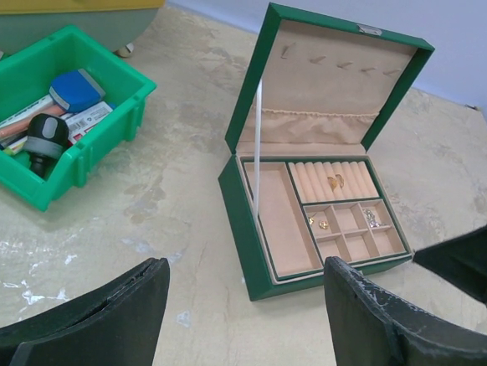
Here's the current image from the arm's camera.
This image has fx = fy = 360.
If the end effector travels 60 cm straight along where it's pointed, does it stop short of the green jewelry box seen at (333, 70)?
A) No
B) Yes
A)
Side of the green jewelry box with respect to the end effector: left or right?
A) right
B) left
A)
